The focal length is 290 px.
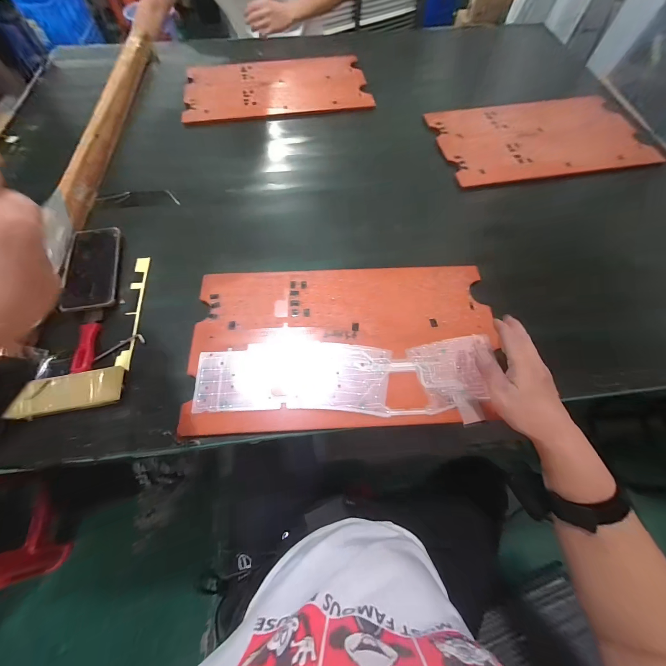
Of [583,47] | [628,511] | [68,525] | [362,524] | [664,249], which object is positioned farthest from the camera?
[583,47]

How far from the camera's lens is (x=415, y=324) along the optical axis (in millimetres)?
453

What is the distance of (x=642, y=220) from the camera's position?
57.0cm

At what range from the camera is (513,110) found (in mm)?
695

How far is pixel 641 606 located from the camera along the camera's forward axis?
10.30 inches

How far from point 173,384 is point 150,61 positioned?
972 mm

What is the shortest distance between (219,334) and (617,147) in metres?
0.917

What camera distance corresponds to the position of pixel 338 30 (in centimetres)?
156.5

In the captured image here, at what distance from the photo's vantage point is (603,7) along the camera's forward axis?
1271 millimetres

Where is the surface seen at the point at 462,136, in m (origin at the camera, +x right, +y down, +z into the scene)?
(0.294, -0.445, 0.645)

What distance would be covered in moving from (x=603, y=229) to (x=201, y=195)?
0.895 m

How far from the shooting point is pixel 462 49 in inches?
76.92

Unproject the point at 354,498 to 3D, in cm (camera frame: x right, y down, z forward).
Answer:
(5.7, 43.7, 75.5)

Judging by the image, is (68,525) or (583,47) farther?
(583,47)

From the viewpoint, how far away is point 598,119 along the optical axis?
0.670 m

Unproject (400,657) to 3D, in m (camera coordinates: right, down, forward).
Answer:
(0.057, 0.271, 0.238)

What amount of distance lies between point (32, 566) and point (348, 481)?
105.6 centimetres

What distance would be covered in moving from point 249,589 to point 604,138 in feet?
3.661

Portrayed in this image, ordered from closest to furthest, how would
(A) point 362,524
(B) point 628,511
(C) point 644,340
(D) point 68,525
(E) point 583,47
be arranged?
(B) point 628,511, (A) point 362,524, (C) point 644,340, (D) point 68,525, (E) point 583,47

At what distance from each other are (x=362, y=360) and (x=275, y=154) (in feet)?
1.889

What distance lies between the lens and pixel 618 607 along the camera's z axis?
0.272m

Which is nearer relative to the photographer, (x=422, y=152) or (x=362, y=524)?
(x=362, y=524)

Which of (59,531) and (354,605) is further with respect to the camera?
(59,531)
